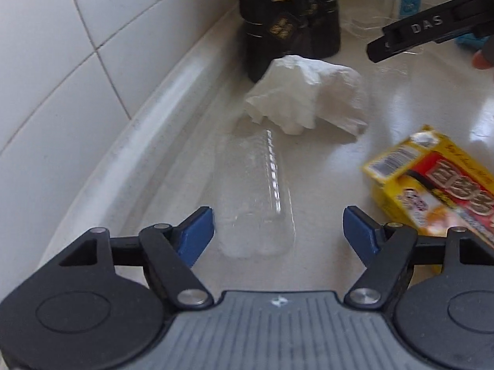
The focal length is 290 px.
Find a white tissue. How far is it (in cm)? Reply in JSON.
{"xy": [296, 90], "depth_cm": 18.4}
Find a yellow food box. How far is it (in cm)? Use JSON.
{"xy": [430, 186], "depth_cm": 15.0}
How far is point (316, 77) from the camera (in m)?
0.182
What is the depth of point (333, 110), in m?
0.209
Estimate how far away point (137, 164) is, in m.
0.148
